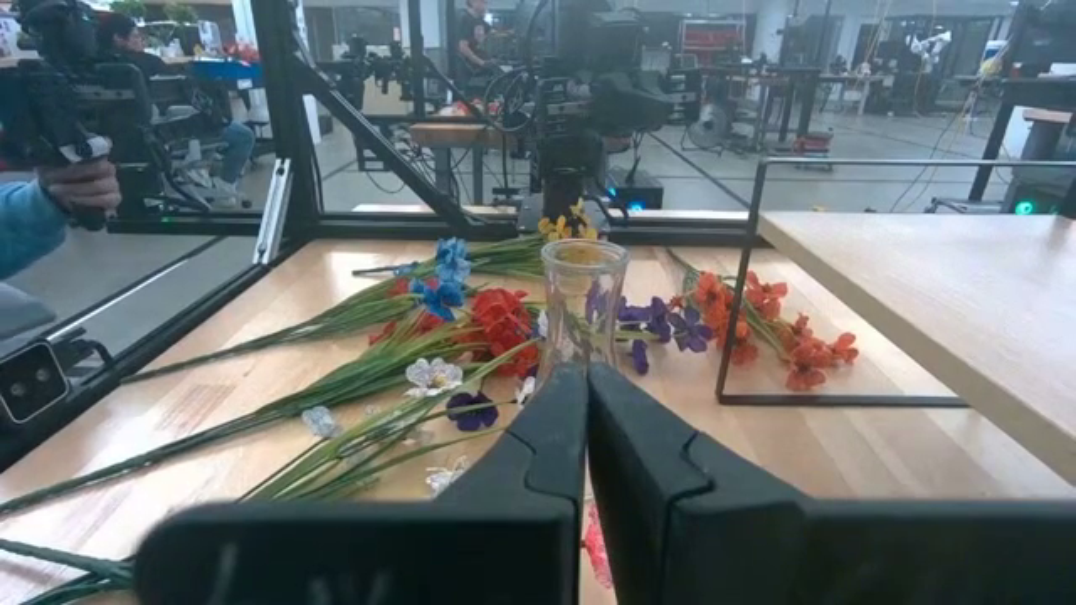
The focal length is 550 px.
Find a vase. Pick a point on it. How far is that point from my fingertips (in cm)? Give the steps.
Where the fingertips would meet: at (590, 391), depth ~ 10.9 cm
Vase: at (584, 263), depth ~ 28.9 cm
Ahead = object depth - fingertip depth = 28.9 - 10.9 = 18.0 cm
Right of the fingertips ~ 1.4 cm
Down from the fingertips ~ -3.7 cm
Straight-line distance = sqrt(ahead**2 + right**2 + down**2) = sqrt(18.0**2 + 1.4**2 + (-3.7)**2) = 18.4 cm
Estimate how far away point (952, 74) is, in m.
4.004
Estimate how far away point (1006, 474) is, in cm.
33.6
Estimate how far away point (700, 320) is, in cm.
43.3
